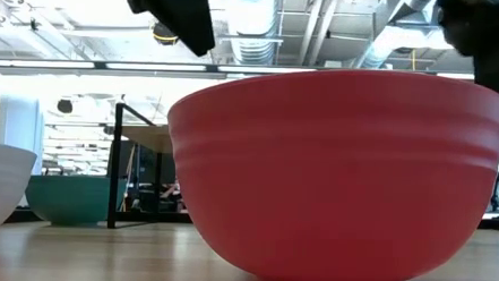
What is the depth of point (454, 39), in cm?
38.1
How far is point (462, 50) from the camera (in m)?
0.395
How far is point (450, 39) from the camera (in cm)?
38.2
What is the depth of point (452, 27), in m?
0.368
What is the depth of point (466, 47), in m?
0.389
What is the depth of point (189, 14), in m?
0.328
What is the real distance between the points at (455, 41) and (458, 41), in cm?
0.3
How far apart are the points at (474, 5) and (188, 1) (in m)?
0.266
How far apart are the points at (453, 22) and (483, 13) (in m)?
0.073
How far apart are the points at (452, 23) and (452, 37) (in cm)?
1.6
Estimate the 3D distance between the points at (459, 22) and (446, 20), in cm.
1.3
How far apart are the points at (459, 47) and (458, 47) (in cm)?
0.2
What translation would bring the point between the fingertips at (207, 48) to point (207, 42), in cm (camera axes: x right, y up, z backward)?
0.3, 0.0, 1.6
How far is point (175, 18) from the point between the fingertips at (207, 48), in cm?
4.2
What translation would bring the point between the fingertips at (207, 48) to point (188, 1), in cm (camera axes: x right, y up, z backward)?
-1.2, 3.0, 3.4
